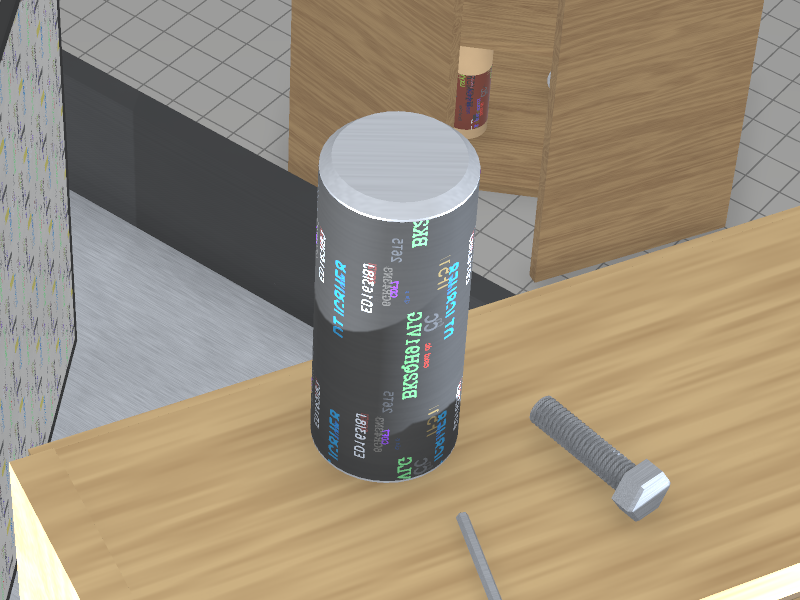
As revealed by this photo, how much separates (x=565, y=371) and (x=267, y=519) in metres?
0.132

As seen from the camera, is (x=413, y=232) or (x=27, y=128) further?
(x=27, y=128)

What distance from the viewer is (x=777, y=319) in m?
1.048

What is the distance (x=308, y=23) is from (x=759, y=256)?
2.112 metres

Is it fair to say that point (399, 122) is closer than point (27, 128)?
Yes

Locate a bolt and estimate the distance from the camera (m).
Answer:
[603,459], 0.974 m

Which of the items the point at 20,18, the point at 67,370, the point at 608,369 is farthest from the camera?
the point at 67,370

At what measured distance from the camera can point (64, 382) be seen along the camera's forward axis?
5.812 feet

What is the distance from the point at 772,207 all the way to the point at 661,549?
94.64 inches

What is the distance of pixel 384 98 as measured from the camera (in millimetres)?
3104

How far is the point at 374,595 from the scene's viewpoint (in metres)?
0.942

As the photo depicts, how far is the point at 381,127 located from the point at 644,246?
2364 millimetres

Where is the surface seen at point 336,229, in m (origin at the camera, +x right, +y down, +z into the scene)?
(-0.021, -0.023, 0.901)

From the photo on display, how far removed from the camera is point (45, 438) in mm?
1717

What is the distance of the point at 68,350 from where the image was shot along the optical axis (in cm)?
177.1

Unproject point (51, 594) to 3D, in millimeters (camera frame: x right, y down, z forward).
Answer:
(-123, 104, 976)

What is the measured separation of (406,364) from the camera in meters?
0.933

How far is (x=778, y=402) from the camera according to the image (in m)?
1.016
